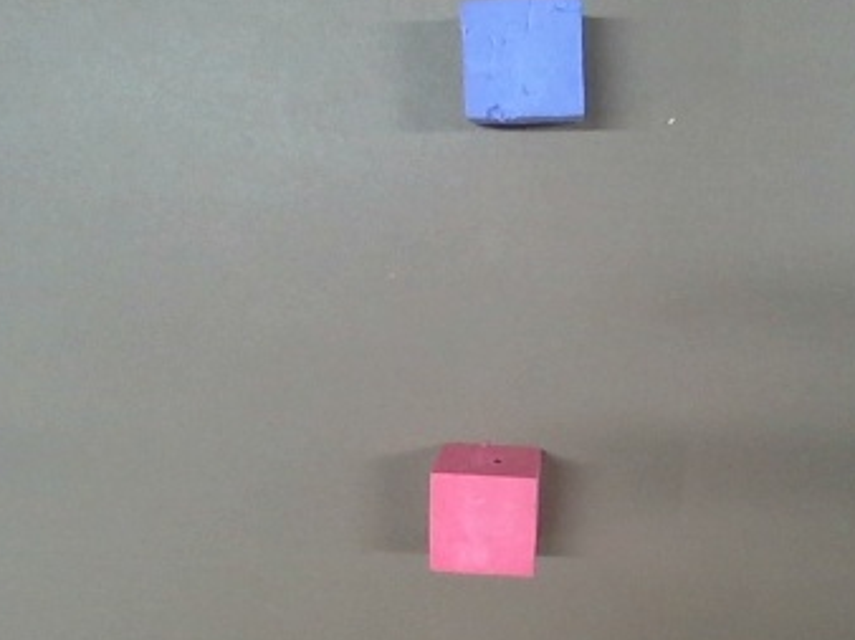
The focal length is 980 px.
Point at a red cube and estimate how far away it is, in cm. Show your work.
Position in the image: (484, 509)
Edge pixels: (479, 576), (489, 447)
Apparent size = sqrt((489 - 479)^2 + (576 - 447)^2) = 129 px
Physical size: about 7.5 cm
Distance = focal length * physical size / apparent size = 980 * 7.5 / 129 = 57.0 cm
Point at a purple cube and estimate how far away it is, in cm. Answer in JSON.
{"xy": [524, 61], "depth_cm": 49.7}
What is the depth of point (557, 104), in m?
0.50
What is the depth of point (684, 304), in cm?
58.1
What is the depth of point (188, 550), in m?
0.63
